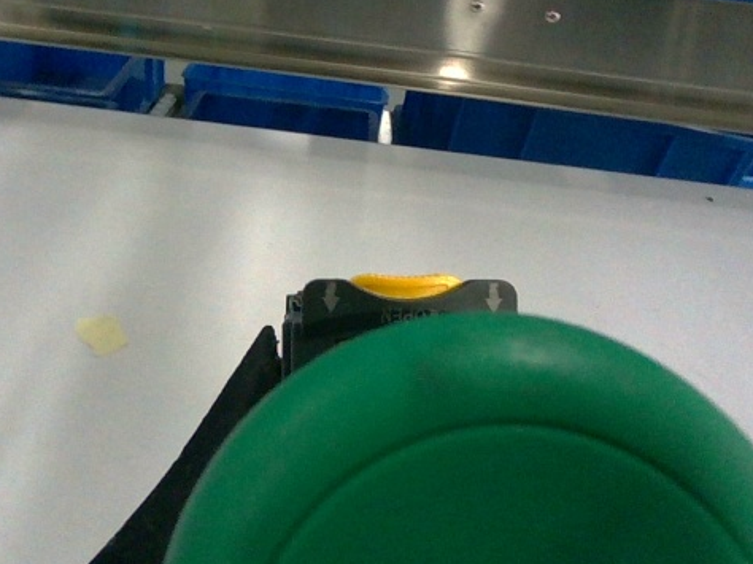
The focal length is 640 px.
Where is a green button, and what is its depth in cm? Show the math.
Location: (486, 447)
Edge pixels: (223, 441), (752, 441)
Size in the image = 752 - 223 = 529 px
True size ~ 5.5 cm
Distance = focal length * true size / size in the image = 640 * 5.5 / 529 = 6.7 cm
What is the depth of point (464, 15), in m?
0.476
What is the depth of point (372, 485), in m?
0.062
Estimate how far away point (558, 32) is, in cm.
47.6
